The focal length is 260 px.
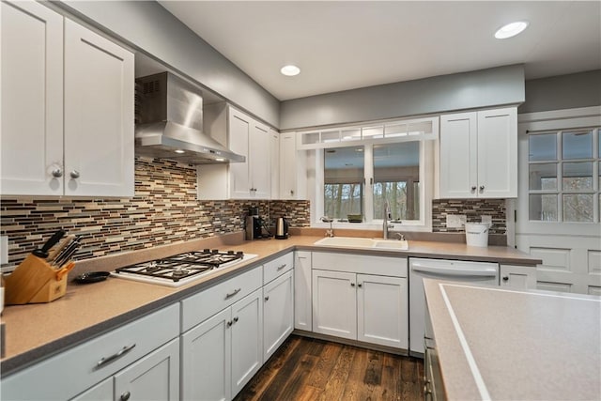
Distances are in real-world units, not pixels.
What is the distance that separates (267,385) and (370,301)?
3.32 ft

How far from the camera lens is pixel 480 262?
1.99m

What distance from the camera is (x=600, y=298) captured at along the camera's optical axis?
1.11m

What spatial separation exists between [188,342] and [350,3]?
2021mm

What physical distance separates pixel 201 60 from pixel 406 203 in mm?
2290

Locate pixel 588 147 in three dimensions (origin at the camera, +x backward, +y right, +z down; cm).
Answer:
(-230, 250, -46)

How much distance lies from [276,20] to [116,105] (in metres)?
1.08

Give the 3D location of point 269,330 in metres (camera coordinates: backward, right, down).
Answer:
(-2.02, -0.24, 0.99)

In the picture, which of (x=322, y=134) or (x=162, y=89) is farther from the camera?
(x=322, y=134)

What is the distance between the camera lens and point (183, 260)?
1718mm

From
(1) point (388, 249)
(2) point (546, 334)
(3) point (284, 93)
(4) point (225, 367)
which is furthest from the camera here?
(3) point (284, 93)

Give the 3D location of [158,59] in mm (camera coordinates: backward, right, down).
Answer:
(-1536, -826, -817)

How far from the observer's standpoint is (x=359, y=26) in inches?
68.2

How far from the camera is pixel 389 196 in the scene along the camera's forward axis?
2.89 m

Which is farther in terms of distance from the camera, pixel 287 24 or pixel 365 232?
pixel 365 232

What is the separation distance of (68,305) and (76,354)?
290mm

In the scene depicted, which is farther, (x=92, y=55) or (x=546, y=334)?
(x=92, y=55)

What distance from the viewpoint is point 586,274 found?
2.27m

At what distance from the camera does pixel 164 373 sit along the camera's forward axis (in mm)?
1169

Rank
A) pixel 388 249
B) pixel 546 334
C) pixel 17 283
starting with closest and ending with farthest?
pixel 546 334, pixel 17 283, pixel 388 249

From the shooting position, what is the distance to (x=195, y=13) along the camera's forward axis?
161 centimetres

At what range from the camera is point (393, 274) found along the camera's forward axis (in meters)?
2.18

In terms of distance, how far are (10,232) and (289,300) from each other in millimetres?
1847
